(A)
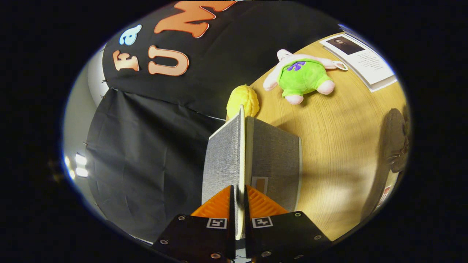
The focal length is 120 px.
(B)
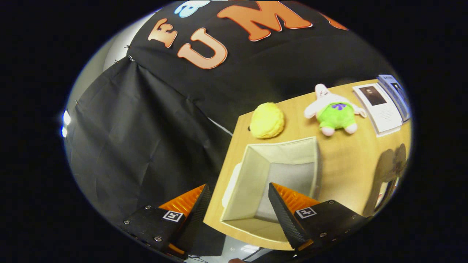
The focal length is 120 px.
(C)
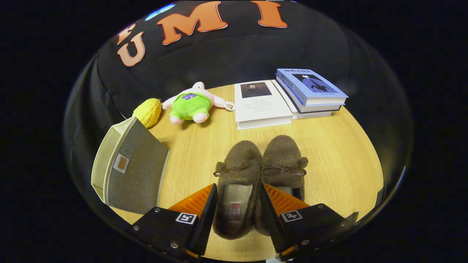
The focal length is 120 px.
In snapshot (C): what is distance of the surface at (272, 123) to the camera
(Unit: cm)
35.7 cm

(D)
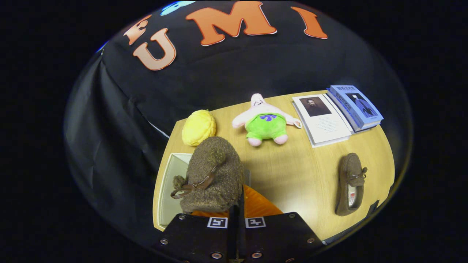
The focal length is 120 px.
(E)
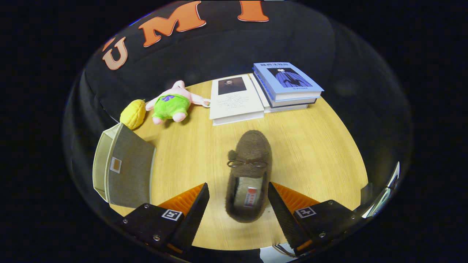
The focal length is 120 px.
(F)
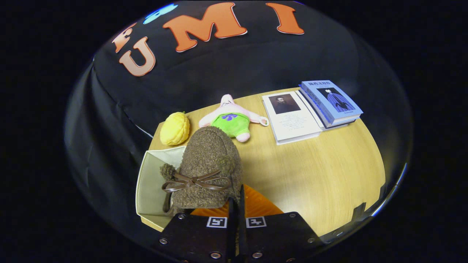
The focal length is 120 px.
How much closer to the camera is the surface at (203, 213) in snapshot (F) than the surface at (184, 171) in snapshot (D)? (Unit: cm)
25.5 cm

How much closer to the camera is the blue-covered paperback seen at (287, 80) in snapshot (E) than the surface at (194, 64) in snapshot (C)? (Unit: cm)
20.7 cm

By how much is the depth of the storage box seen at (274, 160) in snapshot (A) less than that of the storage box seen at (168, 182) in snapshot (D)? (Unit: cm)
6.2 cm

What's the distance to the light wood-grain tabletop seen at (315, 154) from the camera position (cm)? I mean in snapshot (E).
28.5 cm

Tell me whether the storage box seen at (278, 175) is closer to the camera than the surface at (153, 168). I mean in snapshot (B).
Yes

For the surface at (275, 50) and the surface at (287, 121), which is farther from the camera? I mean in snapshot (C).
The surface at (275, 50)

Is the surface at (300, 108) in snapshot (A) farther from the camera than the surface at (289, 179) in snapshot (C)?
Yes

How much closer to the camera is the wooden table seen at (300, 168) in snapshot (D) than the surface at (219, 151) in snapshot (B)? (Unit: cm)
71.6 cm

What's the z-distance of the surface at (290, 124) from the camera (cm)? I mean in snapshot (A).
34.0 cm

